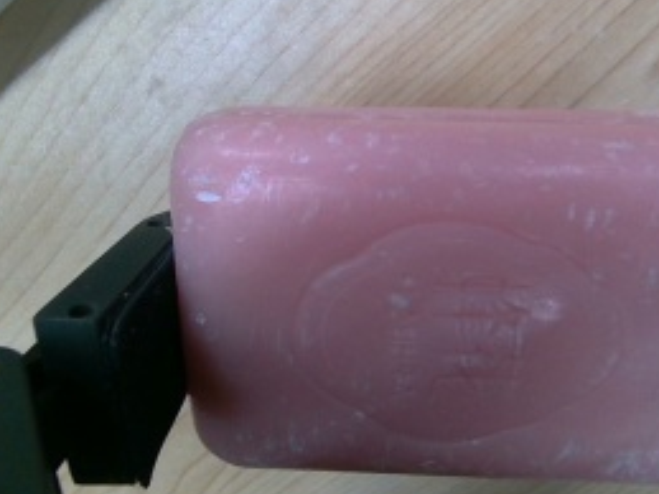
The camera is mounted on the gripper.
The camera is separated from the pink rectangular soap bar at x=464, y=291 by 6.9 centimeters.
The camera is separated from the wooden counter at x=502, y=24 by 11.4 centimeters.
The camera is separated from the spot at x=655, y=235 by 6.3 centimeters.
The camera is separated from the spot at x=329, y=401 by 7.7 centimeters.
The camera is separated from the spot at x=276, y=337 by 7.5 centimeters.
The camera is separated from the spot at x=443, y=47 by 11.7 centimeters.
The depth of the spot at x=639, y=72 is 11.4 centimeters.
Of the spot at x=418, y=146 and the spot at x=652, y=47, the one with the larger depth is the spot at x=652, y=47.
